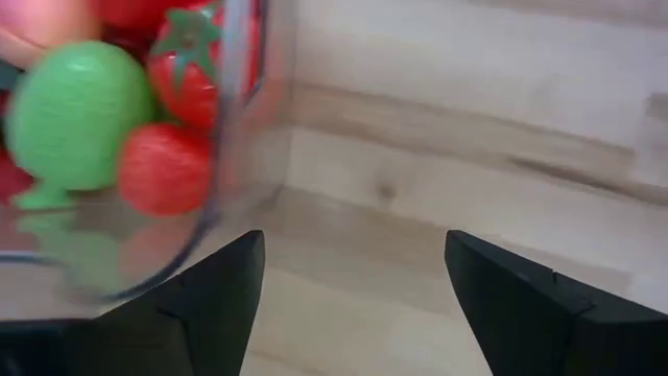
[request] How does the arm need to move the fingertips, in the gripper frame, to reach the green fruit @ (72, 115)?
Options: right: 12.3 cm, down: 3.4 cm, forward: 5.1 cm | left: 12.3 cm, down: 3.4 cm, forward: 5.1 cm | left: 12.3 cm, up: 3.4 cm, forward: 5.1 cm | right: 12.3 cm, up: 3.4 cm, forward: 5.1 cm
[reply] left: 12.3 cm, up: 3.4 cm, forward: 5.1 cm
